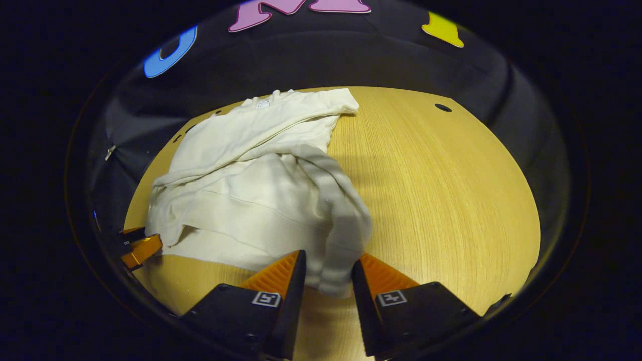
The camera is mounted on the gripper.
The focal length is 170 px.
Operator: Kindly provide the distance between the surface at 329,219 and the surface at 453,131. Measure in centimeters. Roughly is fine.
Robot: About 36 centimeters.
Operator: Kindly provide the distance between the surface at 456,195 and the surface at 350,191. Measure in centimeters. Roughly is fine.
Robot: About 16 centimeters.
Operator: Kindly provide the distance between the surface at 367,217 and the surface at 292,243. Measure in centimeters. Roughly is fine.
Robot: About 8 centimeters.
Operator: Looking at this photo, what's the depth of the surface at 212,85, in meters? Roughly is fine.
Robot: Maybe 0.35 meters.
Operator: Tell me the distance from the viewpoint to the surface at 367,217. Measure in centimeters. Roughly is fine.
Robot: The depth is 16 centimeters.
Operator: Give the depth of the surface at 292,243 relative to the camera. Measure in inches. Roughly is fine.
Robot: Roughly 6 inches.
